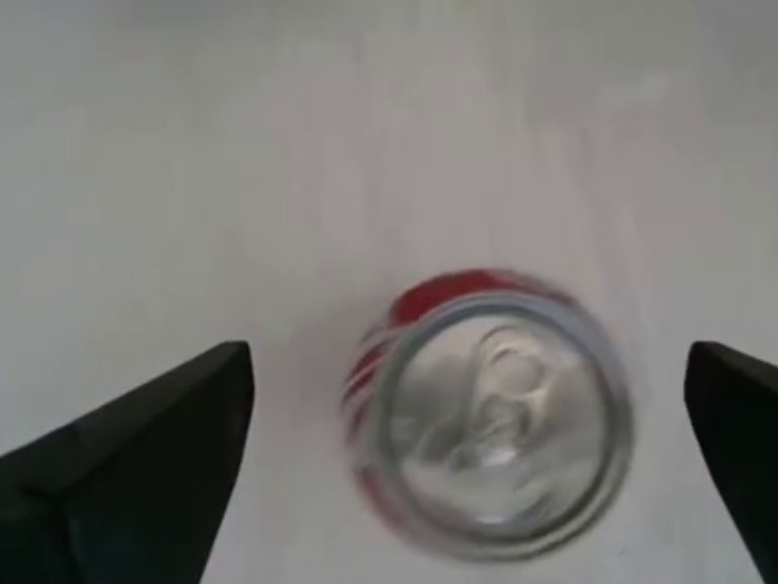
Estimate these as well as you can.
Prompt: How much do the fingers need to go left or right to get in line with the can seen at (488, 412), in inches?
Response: 0.6 inches right.

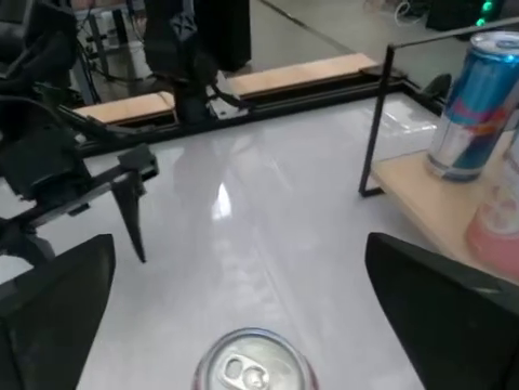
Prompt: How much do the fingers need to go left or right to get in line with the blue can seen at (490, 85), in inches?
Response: 9.0 inches right.

